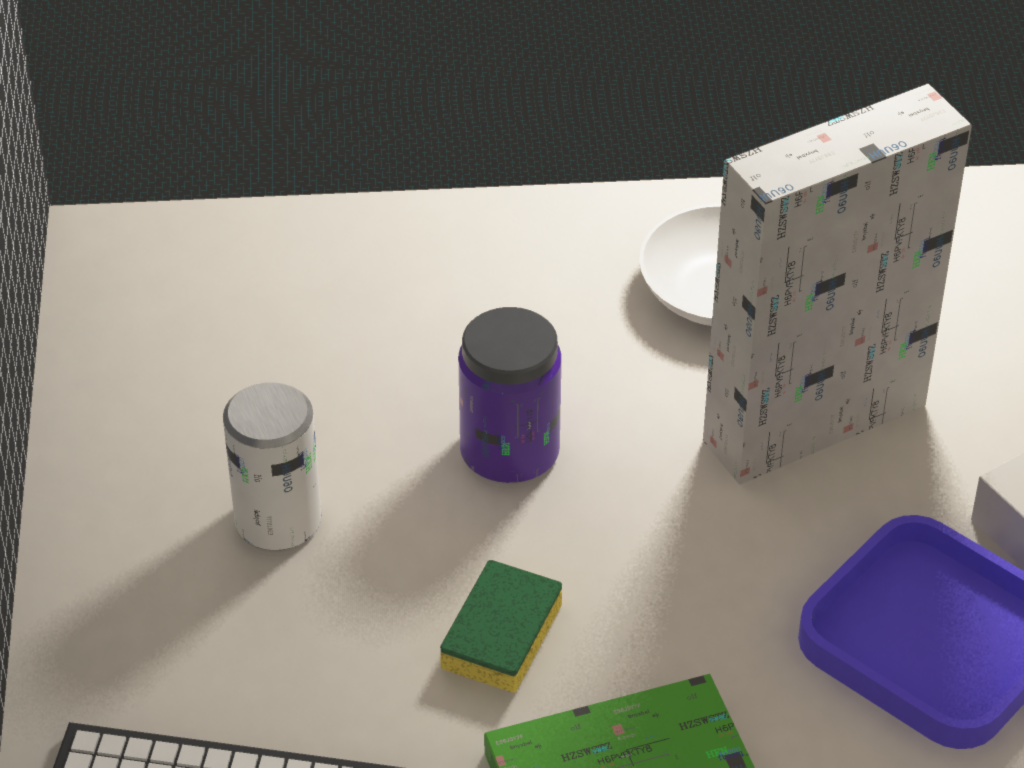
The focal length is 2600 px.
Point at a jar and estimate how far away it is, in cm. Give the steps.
Position in the image: (509, 394)
Opposite edges: (510, 307), (510, 482)
Size in pixels = 482 - 307 = 175 px
Actual size ≈ 13.8 cm
Depth = focal length · actual size / size in pixels = 2600 · 13.8 / 175 = 205.0 cm
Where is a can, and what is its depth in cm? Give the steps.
Position in the image: (272, 465)
Opposite edges: (229, 471), (316, 461)
Size in pixels = √((316 - 229)² + (471 - 461)²) = 88 px
Actual size ≈ 6.4 cm
Depth = focal length · actual size / size in pixels = 2600 · 6.4 / 88 = 189.1 cm
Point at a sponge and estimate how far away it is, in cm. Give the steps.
Position in the image: (501, 626)
Opposite edges: (463, 605), (540, 645)
Size in pixels = √((540 - 463)² + (645 - 605)²) = 87 px
Actual size ≈ 6.4 cm
Depth = focal length · actual size / size in pixels = 2600 · 6.4 / 87 = 191.3 cm
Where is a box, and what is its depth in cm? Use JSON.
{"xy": [831, 280], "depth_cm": 189.6}
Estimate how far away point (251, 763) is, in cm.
180.3
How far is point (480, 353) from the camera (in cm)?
193.4
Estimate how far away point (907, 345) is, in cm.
200.0
